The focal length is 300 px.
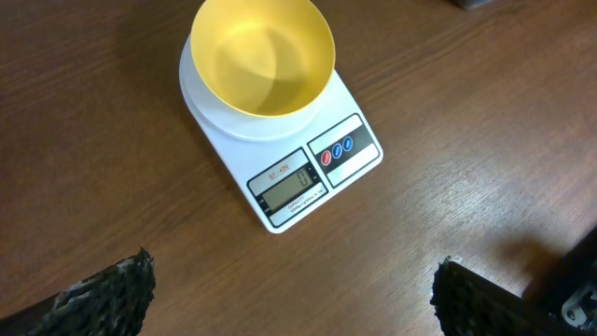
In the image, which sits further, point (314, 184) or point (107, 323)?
point (314, 184)

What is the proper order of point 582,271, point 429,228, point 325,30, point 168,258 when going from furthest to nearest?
point 582,271 > point 429,228 > point 168,258 > point 325,30

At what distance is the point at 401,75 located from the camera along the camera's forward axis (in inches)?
14.65

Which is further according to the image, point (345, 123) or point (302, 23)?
point (345, 123)

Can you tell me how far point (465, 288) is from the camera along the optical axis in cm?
8.3

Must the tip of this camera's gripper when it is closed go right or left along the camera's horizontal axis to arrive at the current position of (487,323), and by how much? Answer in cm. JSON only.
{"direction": "right", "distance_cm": 4.8}

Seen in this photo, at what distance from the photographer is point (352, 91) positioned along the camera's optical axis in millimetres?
355

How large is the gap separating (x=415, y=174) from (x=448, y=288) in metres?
0.286

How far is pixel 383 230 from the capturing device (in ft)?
1.125

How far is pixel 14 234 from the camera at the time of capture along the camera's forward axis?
26.8 centimetres

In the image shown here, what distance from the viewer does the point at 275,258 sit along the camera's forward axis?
1.029 ft

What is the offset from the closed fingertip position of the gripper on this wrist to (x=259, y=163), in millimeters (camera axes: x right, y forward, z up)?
(-38, 204, 38)

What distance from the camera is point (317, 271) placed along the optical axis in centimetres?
32.1

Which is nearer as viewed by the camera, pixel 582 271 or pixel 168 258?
pixel 168 258

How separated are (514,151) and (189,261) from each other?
419 mm

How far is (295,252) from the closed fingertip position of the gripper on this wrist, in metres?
0.230

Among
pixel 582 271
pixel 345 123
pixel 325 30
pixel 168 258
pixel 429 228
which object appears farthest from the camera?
pixel 582 271

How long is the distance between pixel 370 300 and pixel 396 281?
0.037 m

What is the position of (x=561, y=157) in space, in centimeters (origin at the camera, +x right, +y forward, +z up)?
(36.0, 41.2, 1.5)

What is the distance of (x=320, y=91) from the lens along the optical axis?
25.9 centimetres

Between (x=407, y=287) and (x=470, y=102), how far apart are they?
0.246 metres

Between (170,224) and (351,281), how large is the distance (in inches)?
7.78

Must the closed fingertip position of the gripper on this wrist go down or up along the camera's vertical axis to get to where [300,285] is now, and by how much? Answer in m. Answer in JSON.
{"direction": "down", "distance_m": 0.088}

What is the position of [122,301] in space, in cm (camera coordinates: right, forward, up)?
(-4.6, 7.9, -3.5)

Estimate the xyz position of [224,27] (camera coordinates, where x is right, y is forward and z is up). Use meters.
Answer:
(-0.067, 0.271, 0.126)

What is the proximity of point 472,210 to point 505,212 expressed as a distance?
0.161 feet

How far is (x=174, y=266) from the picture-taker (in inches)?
11.50
